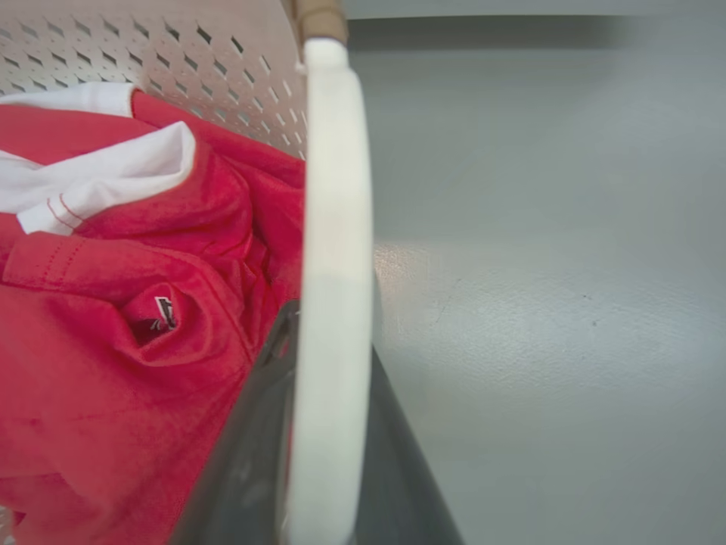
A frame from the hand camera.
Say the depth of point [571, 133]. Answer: 20.8 centimeters
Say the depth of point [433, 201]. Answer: 20.8 centimeters
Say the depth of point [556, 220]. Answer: 20.0 centimeters
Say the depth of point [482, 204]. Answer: 20.6 centimeters
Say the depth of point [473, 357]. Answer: 19.1 centimeters
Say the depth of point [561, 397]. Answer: 18.3 centimeters
